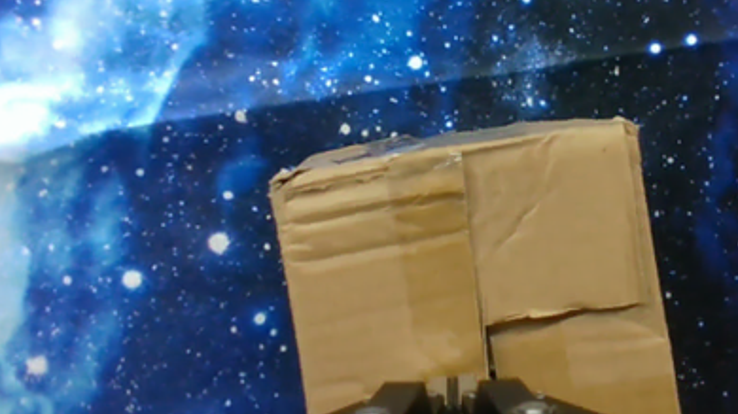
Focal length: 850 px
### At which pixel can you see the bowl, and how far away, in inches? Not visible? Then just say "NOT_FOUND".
NOT_FOUND

